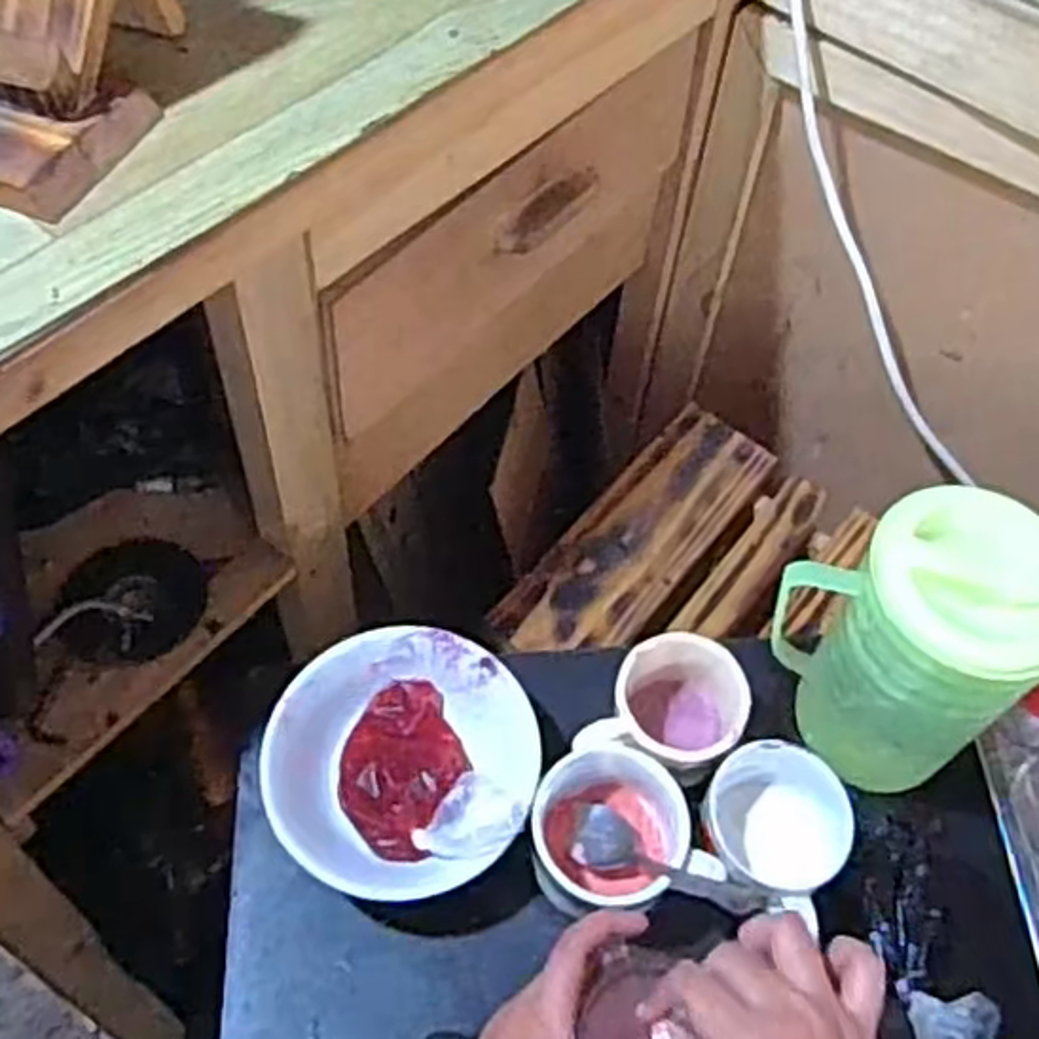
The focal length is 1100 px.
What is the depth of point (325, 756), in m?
0.631
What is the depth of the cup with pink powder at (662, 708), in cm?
67.4
